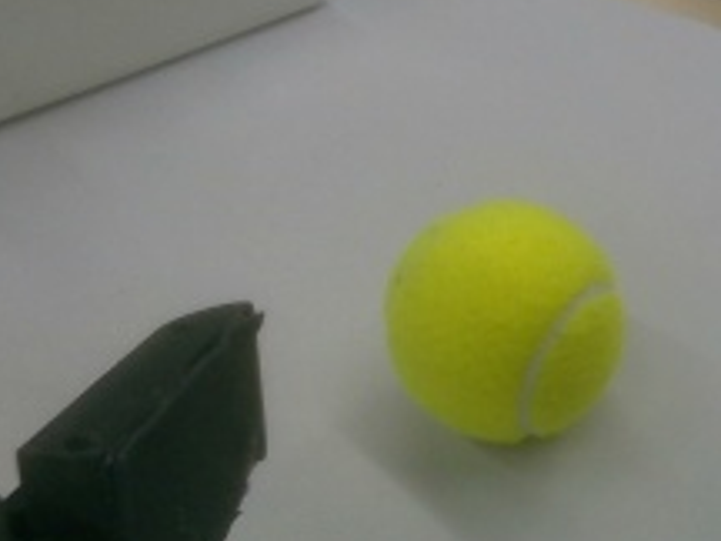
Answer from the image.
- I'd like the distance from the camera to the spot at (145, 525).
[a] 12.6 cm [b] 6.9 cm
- b
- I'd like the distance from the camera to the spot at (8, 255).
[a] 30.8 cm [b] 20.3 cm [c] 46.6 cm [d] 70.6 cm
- a
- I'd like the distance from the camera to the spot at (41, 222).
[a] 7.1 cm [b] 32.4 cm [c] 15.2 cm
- b
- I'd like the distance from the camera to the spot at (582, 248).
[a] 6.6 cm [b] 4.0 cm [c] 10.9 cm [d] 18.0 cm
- d
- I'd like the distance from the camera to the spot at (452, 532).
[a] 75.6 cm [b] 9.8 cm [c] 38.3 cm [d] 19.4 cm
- d
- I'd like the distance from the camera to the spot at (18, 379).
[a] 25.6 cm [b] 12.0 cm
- a
